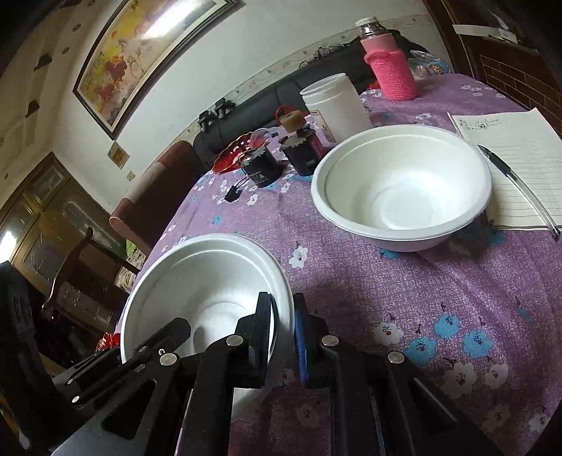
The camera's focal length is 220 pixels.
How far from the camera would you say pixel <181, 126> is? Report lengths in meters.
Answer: 1.599 meters.
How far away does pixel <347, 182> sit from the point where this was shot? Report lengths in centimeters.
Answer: 19.2 centimeters.
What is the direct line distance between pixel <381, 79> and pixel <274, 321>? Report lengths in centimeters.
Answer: 44.7 centimeters.
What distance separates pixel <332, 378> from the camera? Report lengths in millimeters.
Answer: 62 millimeters.
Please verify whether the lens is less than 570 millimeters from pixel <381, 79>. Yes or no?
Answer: Yes.
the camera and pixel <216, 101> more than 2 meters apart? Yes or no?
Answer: No.
